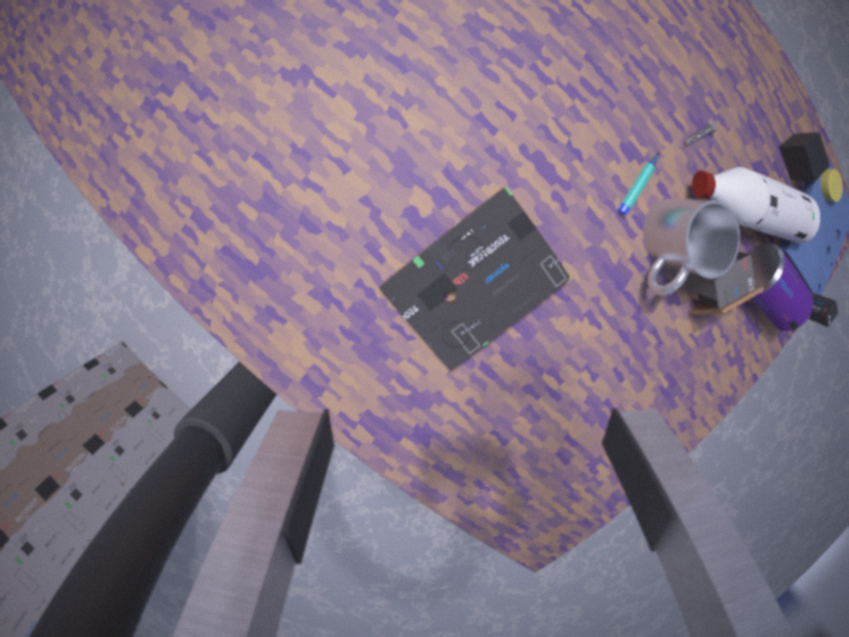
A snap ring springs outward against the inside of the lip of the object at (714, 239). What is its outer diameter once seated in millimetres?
71
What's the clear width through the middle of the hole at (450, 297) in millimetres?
14
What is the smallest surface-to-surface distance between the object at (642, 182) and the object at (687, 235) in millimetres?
24
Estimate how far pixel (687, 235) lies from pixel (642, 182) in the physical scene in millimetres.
88
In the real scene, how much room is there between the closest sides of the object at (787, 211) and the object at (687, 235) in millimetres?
8
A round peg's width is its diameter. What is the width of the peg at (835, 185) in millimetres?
48
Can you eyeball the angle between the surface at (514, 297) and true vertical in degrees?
90
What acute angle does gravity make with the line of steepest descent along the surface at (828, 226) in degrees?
88
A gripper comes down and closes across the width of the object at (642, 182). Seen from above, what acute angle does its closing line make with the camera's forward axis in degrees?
57
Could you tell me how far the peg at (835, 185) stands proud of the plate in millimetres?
17
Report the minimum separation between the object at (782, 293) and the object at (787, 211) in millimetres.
12
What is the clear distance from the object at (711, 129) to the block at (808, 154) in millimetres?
137
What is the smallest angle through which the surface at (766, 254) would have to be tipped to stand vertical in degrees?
0
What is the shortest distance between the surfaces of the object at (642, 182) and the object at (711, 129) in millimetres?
42
